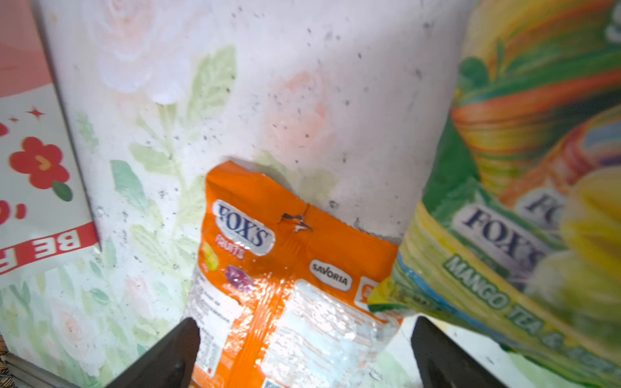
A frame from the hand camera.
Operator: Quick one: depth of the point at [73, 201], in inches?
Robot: 7.7 inches
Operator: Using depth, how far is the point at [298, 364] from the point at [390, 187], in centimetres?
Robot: 10.1 centimetres
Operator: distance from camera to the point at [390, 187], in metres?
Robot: 0.110 metres
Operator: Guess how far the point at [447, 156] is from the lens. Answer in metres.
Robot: 0.075 metres
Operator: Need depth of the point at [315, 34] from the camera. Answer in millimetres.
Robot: 108 millimetres
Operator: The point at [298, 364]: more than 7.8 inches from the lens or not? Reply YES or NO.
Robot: NO
